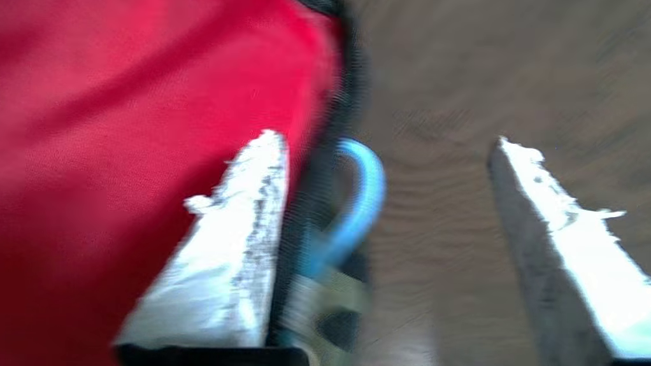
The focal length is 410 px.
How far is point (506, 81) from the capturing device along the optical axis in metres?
0.199

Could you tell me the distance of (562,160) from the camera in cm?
22.2

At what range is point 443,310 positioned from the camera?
1.188ft

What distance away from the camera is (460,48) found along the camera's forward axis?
0.637ft

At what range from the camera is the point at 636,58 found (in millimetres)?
176

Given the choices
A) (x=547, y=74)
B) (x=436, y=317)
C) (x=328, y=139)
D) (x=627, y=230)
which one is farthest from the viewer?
(x=436, y=317)

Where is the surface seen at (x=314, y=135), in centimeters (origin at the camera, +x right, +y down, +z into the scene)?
(-0.4, -1.8, 15.7)

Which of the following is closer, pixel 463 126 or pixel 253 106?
pixel 253 106

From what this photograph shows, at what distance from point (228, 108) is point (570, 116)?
169 mm

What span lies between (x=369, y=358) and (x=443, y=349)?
0.306 ft

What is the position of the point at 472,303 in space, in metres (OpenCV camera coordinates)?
(0.126, 0.103, 0.343)

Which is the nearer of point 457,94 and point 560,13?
point 560,13

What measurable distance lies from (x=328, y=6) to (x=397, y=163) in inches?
4.46

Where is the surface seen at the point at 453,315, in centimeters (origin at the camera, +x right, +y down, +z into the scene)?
(11.5, 11.9, 36.3)

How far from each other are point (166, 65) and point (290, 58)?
5.1 cm

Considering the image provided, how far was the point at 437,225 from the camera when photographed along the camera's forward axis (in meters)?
0.285

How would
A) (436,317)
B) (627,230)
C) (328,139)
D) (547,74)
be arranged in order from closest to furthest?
1. (328,139)
2. (547,74)
3. (627,230)
4. (436,317)

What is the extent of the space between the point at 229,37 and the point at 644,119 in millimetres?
203

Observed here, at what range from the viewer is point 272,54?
17.0 cm

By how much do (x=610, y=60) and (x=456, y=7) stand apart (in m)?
0.076

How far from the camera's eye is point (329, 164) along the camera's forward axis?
15.4 centimetres

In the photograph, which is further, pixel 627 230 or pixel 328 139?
pixel 627 230

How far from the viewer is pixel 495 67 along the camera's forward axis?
0.196 metres
